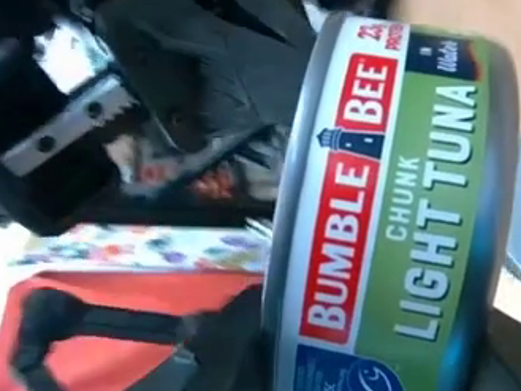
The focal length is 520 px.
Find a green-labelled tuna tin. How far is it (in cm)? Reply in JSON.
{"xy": [393, 211], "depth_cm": 7.6}
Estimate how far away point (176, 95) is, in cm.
18.4
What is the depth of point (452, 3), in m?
0.42
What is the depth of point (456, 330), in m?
0.08
